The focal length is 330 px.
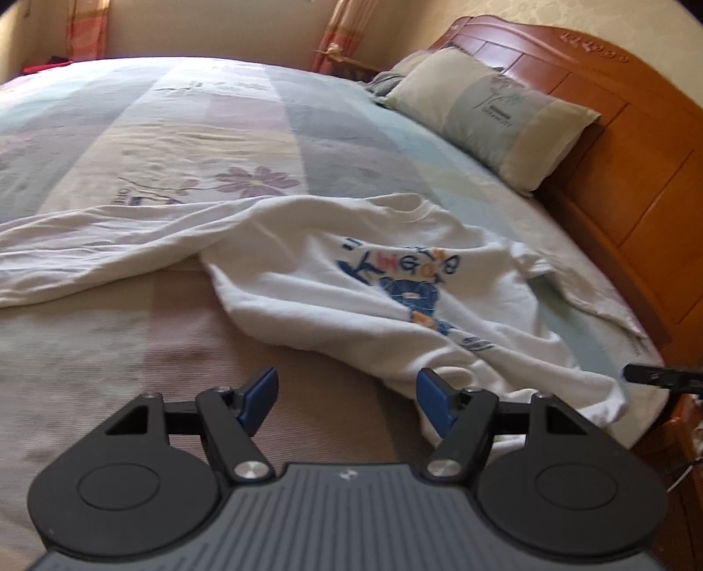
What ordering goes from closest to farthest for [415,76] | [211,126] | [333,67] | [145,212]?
[145,212] < [211,126] < [415,76] < [333,67]

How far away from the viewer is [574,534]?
0.035 metres

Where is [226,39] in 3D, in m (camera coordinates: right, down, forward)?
(-0.827, -1.738, 1.587)

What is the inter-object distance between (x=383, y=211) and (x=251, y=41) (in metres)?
2.180

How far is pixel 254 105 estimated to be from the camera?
621 mm

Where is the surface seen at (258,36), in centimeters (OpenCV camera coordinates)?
(-61.8, -177.4, 164.5)

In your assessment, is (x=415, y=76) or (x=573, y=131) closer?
(x=573, y=131)

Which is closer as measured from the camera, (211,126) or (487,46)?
(211,126)

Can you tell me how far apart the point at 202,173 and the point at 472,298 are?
375 mm

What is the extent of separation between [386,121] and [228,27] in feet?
5.712

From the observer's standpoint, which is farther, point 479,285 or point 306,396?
point 479,285

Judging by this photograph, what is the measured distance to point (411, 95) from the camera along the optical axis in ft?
3.112

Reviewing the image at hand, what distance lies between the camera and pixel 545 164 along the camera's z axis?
28.19 inches

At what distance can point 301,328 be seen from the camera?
0.754 feet

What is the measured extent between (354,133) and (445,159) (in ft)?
0.830

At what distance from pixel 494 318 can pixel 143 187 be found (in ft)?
1.448

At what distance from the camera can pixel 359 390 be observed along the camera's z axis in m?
0.241

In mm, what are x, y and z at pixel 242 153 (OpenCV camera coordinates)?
(-161, -217, 443)

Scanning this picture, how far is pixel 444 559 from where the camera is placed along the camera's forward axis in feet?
0.119

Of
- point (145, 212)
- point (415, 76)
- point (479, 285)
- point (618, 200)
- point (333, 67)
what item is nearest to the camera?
point (145, 212)

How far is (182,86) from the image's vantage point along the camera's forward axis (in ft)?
2.034

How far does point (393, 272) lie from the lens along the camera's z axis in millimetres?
340

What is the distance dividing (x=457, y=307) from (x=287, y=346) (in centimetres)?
18.9
